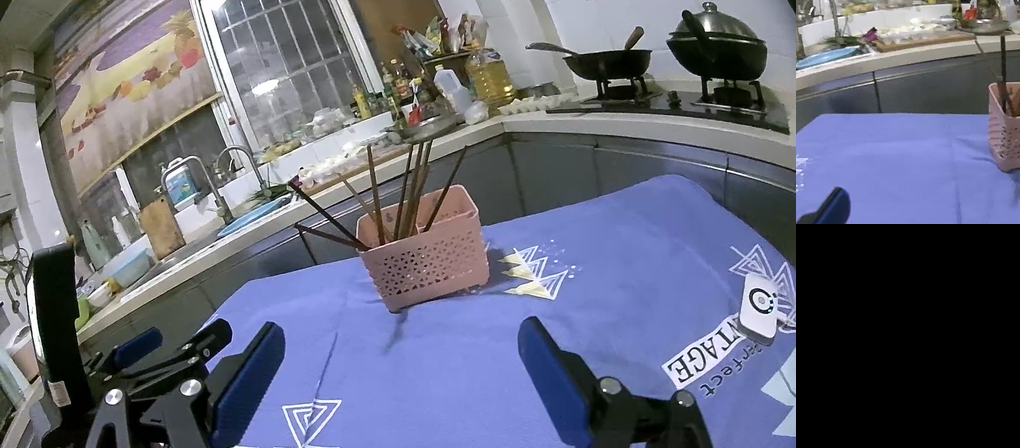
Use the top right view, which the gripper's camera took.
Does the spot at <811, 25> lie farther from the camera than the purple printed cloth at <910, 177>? yes
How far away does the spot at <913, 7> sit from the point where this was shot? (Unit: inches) 47 inches
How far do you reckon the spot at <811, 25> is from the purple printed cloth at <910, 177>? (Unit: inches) 42 inches
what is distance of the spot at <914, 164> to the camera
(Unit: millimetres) 392 millimetres
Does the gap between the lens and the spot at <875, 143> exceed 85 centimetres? no
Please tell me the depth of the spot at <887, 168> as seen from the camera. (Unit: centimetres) 39 centimetres
